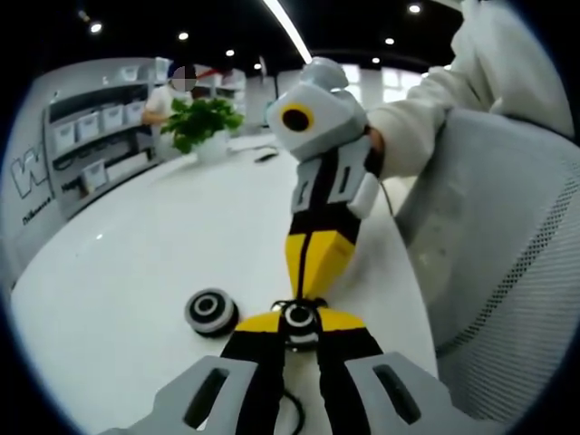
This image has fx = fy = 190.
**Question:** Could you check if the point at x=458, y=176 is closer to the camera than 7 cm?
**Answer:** no

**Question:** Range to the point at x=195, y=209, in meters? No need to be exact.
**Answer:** 0.33 m

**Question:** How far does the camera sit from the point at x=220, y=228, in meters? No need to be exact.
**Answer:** 0.27 m

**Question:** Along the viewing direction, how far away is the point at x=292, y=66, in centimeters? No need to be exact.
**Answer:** 394 cm

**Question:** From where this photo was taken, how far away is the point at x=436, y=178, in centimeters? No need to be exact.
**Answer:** 21 cm

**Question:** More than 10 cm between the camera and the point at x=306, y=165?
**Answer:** yes

